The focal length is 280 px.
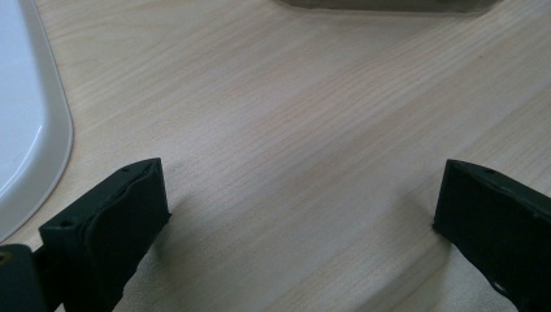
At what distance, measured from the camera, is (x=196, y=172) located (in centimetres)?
10.9

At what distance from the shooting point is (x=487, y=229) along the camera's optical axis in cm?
6.9

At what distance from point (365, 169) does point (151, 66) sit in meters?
0.107

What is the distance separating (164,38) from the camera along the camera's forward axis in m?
0.139

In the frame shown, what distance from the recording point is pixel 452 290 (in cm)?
9.1

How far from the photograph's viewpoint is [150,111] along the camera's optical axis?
12.1cm

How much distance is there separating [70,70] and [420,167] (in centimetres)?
16.0

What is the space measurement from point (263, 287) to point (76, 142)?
9.5cm

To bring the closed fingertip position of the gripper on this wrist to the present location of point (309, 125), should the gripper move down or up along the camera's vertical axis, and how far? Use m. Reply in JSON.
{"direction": "up", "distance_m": 0.020}

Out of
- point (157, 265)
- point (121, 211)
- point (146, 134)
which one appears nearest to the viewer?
point (121, 211)

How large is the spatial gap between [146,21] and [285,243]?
0.429 ft

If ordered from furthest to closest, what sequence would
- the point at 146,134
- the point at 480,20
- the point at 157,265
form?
the point at 480,20 → the point at 146,134 → the point at 157,265

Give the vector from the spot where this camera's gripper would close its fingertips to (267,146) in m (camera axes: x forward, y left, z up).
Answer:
(0.000, 0.013, 0.011)

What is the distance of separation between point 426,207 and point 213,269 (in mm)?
79

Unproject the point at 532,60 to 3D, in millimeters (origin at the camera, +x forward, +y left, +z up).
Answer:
(131, -120, 45)

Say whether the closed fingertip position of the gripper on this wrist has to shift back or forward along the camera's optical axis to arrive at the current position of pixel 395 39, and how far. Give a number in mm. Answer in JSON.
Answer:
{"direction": "forward", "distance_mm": 24}

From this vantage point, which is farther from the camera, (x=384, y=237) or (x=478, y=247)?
(x=384, y=237)

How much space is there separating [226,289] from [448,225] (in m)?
0.072

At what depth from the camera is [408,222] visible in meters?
0.100

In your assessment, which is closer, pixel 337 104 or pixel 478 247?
pixel 478 247

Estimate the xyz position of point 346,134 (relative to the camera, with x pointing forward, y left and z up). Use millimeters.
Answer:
(115, -29, 9)

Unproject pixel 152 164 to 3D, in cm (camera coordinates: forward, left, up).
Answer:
(8.1, 3.5, -0.2)

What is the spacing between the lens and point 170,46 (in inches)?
5.40

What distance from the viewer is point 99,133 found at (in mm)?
117

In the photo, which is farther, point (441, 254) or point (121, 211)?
point (441, 254)

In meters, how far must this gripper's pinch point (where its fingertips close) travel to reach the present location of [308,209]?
0.016

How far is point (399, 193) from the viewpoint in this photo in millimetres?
105
